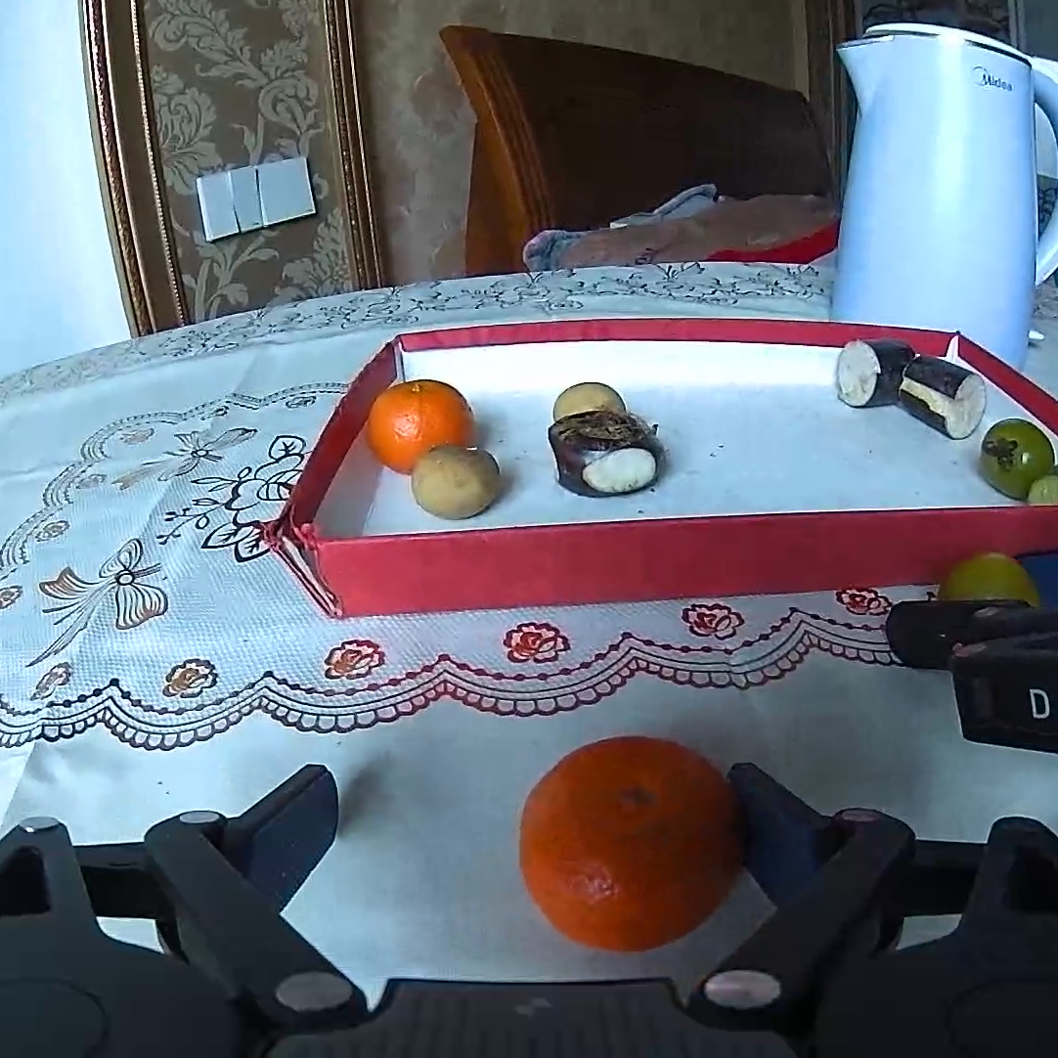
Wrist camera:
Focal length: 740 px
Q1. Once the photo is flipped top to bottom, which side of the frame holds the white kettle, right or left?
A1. right

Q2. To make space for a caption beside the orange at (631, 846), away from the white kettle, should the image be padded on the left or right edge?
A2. left

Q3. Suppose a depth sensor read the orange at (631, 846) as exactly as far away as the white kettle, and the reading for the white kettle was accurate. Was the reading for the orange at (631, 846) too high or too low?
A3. too high

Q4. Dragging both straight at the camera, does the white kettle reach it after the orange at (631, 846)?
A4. yes

